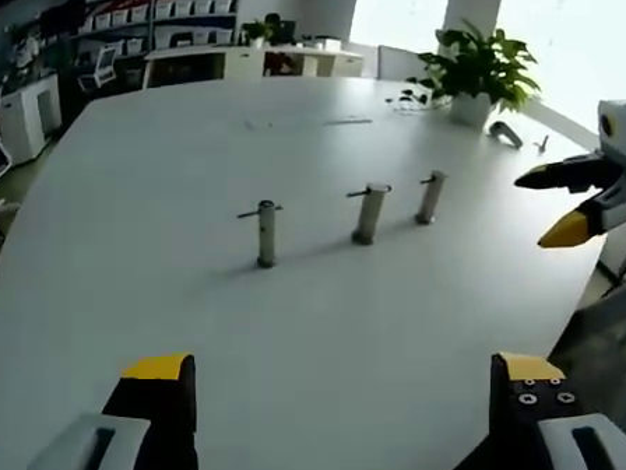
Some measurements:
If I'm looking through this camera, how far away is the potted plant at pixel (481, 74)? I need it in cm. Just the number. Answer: 68.4
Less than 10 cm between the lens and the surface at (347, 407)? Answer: no
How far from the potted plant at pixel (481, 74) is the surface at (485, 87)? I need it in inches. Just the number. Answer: 2.3
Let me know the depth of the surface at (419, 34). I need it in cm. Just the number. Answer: 261.0
